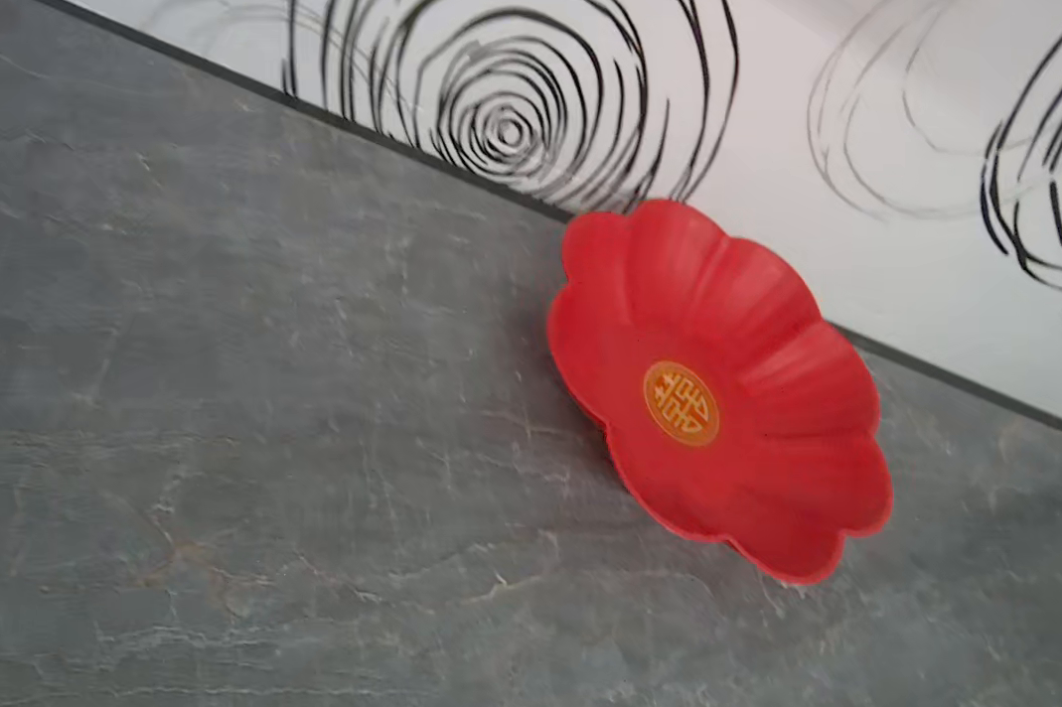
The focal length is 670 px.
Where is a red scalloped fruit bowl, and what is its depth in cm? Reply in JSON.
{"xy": [731, 395], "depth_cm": 48.0}
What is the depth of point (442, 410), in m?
0.380
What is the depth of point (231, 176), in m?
0.400
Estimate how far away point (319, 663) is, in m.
0.294
